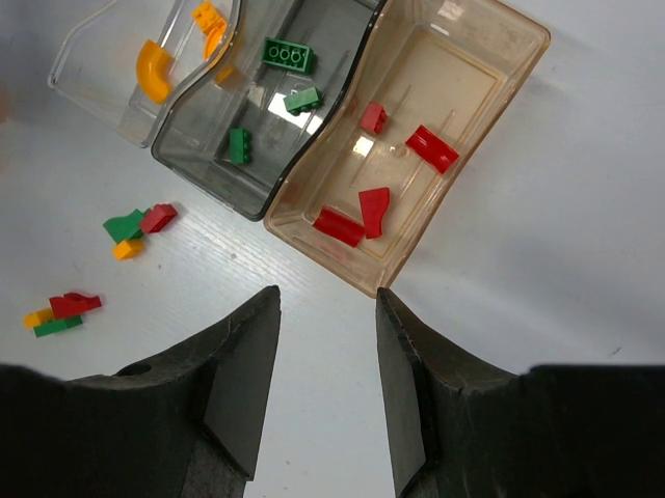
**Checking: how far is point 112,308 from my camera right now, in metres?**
roughly 0.33 metres

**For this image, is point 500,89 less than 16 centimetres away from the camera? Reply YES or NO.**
NO

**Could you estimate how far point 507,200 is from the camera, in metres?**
roughly 0.27 metres

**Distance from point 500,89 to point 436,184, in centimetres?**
roughly 7 centimetres

